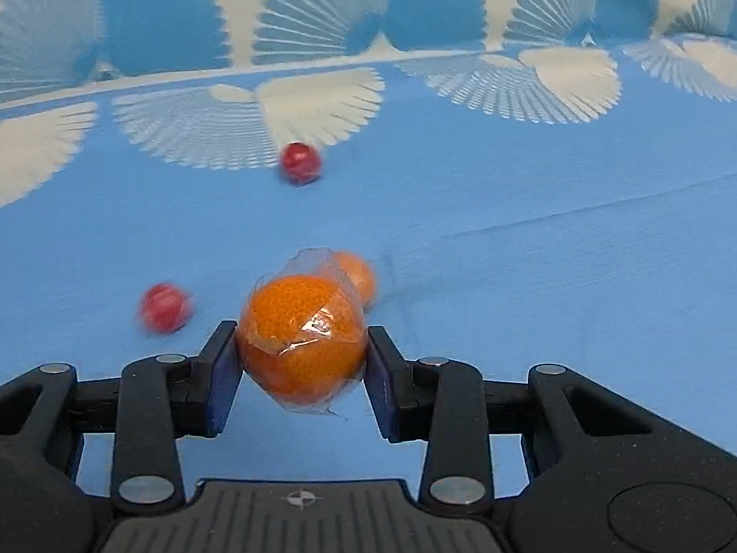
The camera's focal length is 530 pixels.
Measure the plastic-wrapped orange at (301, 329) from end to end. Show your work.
Real size ≈ 3.3 cm
Edges: (280, 276), (329, 399)
Size in pixels = √((329 - 280)² + (399 - 276)²) = 132 px
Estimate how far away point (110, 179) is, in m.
0.436
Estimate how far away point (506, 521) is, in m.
0.052
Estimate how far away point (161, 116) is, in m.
0.501
